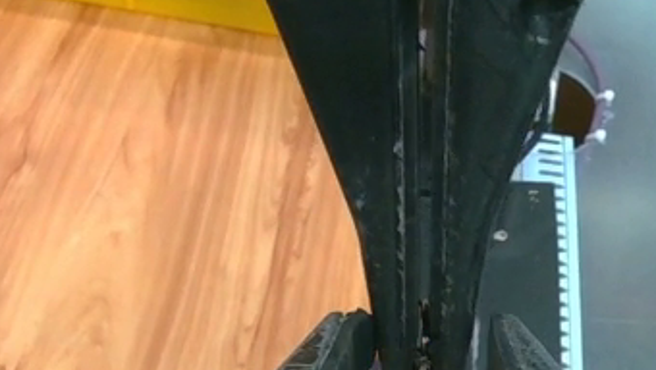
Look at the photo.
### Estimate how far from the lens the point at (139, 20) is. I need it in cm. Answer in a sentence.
In this image, the depth of the point at (139, 20) is roughly 67.9 cm.

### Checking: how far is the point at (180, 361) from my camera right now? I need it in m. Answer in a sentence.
The distance between the lens and the point at (180, 361) is 0.500 m.

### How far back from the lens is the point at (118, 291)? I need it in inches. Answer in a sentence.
In this image, the depth of the point at (118, 291) is roughly 20.8 in.

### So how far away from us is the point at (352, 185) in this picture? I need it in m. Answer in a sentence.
The distance between the lens and the point at (352, 185) is 0.127 m.

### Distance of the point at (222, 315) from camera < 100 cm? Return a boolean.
True

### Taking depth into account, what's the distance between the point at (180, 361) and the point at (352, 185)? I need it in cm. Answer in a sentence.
The actual distance between the point at (180, 361) and the point at (352, 185) is close to 39.7 cm.

